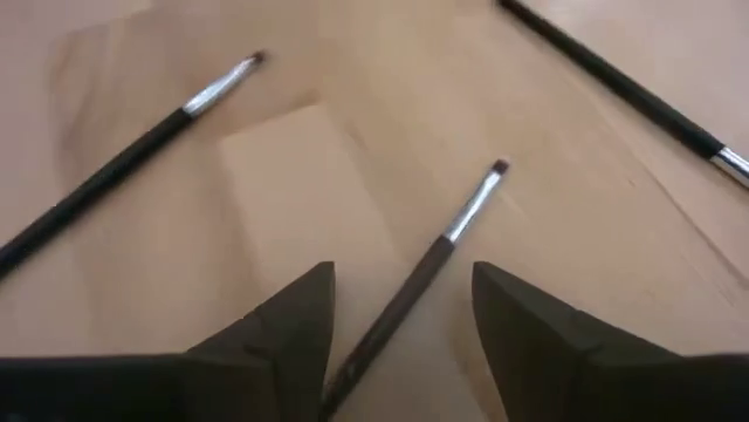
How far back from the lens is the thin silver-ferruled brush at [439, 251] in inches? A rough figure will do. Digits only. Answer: 5
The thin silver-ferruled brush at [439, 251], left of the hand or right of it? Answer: right
